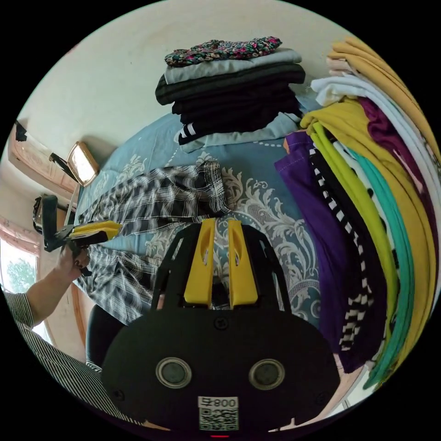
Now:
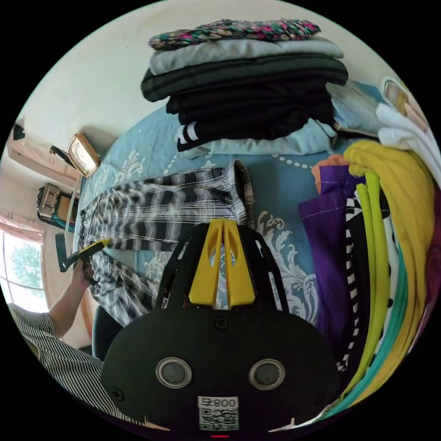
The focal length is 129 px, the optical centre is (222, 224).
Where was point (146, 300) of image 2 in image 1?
[145, 278]
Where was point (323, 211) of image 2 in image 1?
[293, 162]
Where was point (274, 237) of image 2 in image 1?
[260, 194]
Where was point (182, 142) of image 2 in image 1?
[183, 136]
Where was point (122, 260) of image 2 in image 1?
[122, 246]
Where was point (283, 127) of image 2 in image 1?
[259, 121]
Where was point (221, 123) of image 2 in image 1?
[212, 120]
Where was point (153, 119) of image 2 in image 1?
[152, 128]
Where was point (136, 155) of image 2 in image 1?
[137, 157]
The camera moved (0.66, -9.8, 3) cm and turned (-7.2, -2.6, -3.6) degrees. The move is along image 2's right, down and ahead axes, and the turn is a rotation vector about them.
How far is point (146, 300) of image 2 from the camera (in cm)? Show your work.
Same point in image 1: (145, 278)
Lens distortion: too large to triangulate
Depth by eye ≈ 24.3 cm
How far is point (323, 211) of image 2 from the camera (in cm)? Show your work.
Same point in image 1: (293, 162)
Lens distortion: too large to triangulate
Depth by eye ≈ 13.0 cm
